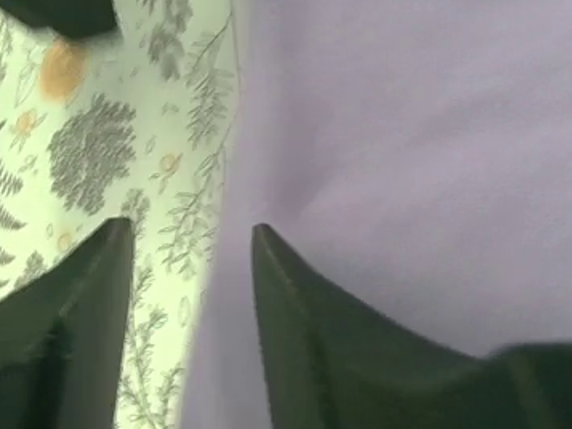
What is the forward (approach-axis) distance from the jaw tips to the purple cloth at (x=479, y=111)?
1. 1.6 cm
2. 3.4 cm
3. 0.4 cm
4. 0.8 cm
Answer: 2. 3.4 cm
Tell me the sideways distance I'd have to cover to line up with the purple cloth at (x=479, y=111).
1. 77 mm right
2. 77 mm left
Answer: 1. 77 mm right
